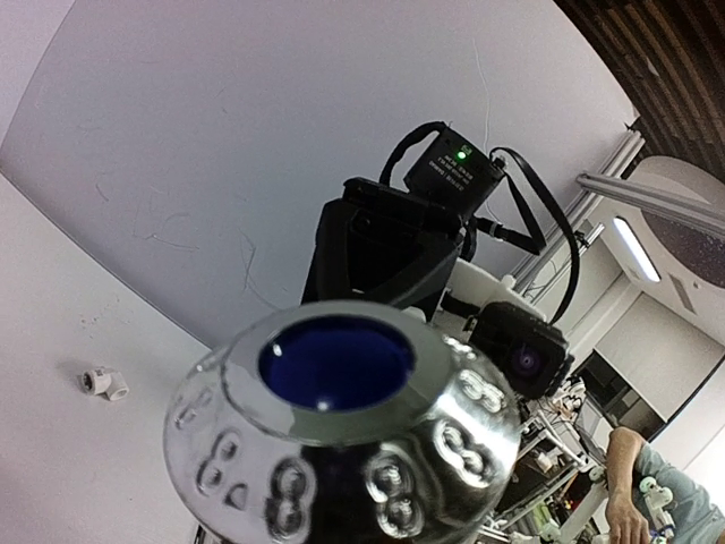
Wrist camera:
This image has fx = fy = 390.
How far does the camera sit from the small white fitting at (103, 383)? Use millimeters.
approximately 438 millimeters
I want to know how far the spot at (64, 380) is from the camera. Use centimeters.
approximately 41.4 centimeters
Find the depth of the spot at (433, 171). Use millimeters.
approximately 246 millimeters
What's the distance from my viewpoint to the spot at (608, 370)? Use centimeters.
approximately 439.6 centimeters
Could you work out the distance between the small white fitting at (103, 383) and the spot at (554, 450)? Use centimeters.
approximately 287.8 centimeters
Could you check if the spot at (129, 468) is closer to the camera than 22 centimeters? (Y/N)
N
